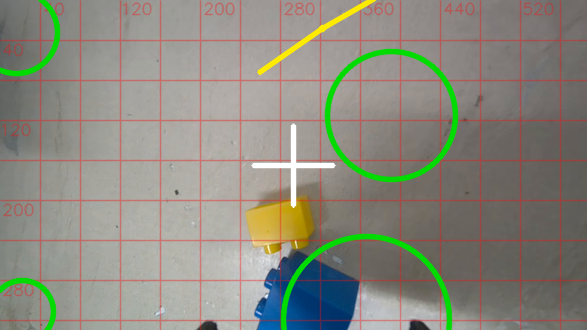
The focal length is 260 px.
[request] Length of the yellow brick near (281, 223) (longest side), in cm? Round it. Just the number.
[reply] 3
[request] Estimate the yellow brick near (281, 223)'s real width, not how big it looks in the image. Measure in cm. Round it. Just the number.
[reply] 2
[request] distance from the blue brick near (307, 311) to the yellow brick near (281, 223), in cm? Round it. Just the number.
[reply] 4
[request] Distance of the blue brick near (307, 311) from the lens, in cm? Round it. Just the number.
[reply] 12
